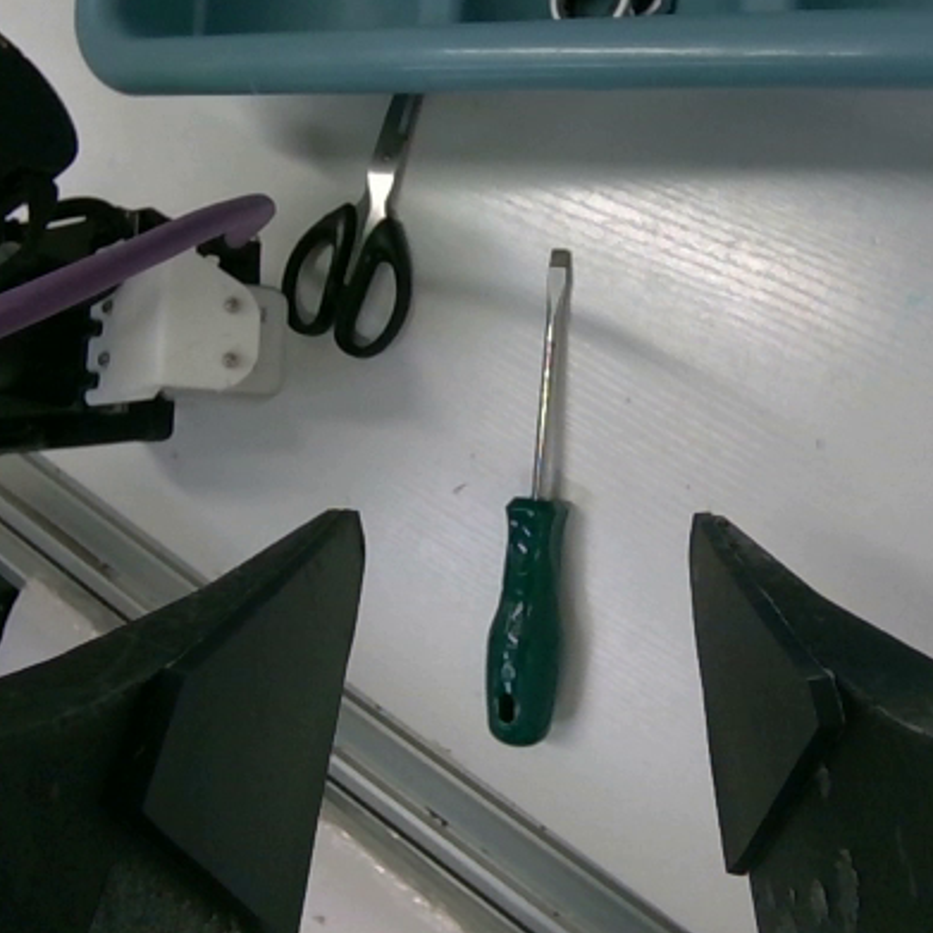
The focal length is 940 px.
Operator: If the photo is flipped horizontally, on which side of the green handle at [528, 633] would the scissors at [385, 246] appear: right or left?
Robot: right
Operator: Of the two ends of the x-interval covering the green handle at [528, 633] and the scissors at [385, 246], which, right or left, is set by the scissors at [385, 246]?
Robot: left
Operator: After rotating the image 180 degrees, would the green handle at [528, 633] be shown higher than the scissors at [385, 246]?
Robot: yes
